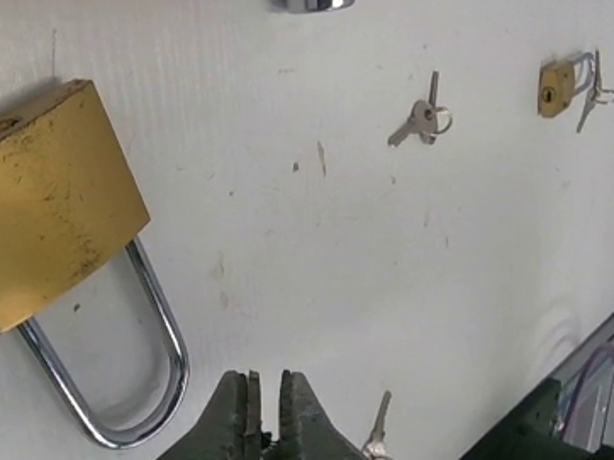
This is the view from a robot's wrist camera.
From the lens, the spot at pixel (31, 269) is about 17 centimetres away.
The spot at pixel (31, 269) and the spot at pixel (394, 89) sit about 19 centimetres from each other.
Between the spot at pixel (511, 270) and the spot at pixel (394, 89), the nearer to the camera turns out to be the spot at pixel (394, 89).
Checking the spot at pixel (579, 104) against the spot at pixel (496, 123), the farther from the camera turns out to be the spot at pixel (579, 104).
The spot at pixel (161, 133) is at a depth of 21 centimetres.
The image puts the spot at pixel (611, 60) at a depth of 52 centimetres.
